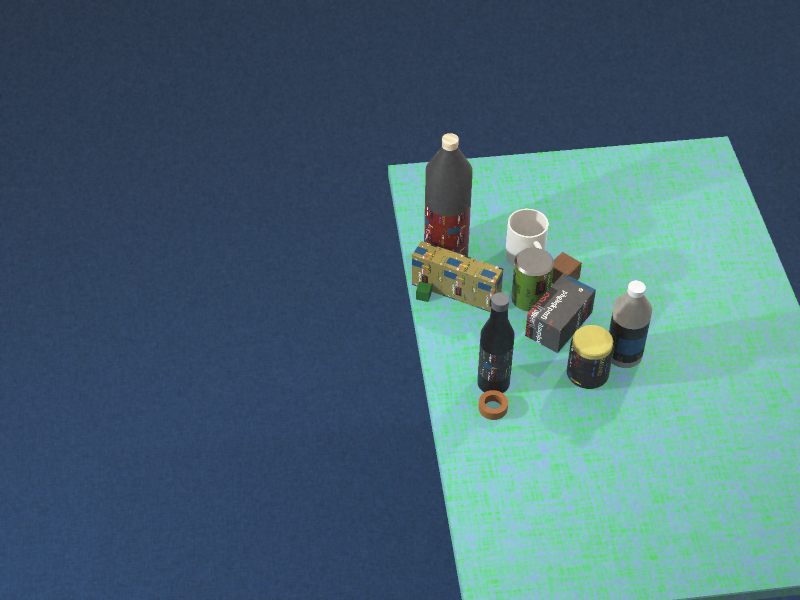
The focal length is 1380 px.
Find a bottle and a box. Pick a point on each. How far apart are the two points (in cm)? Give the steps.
Bottle: at (496, 347), depth ≈ 241.2 cm
Box: at (456, 275), depth ≈ 261.4 cm
Offset across the image ≈ 14.4 cm
Depth offset = 261.4 - 241.2 = 20.2 cm
Distance = √(offset across the image² + depth offset²) = √(14.4² + 20.2²) = 24.8 cm
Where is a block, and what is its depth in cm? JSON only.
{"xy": [423, 291], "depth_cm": 264.9}
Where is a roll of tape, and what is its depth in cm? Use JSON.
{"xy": [493, 412], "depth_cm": 246.5}
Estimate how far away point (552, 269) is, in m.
2.583
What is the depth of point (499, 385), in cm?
249.5
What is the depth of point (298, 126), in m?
4.171
